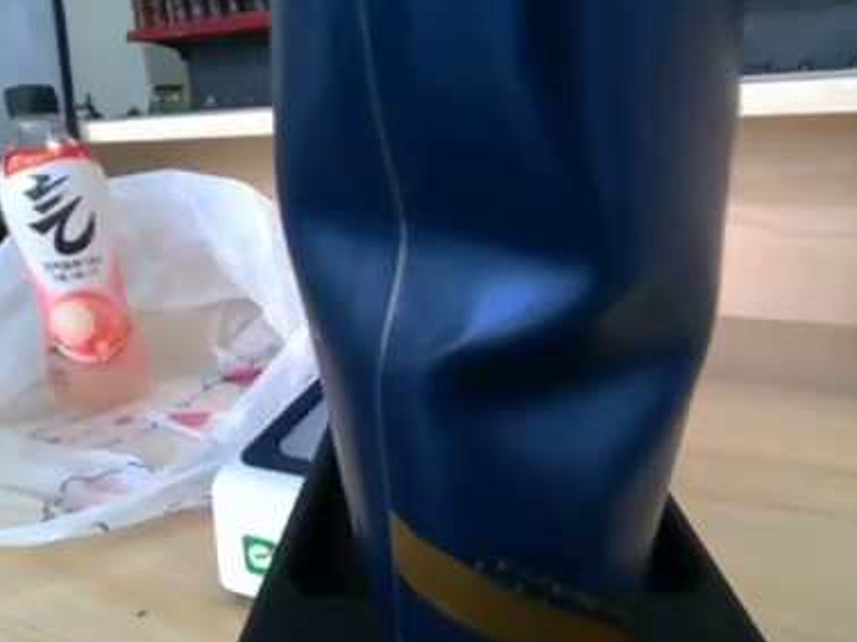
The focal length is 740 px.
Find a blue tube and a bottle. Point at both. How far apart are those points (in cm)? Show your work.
Blue tube: at (540, 318), depth ≈ 5.2 cm
Bottle: at (51, 175), depth ≈ 47.4 cm
Difference in the image plane ≈ 28.1 cm
Depth difference = 47.4 − 5.2 = 42.2 cm
Total distance = √(difference in the image plane² + depth difference²) = √(28.1² + 42.2²) = 50.7 cm
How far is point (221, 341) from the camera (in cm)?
61.4
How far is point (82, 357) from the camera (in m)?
0.517
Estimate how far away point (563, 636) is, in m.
0.066
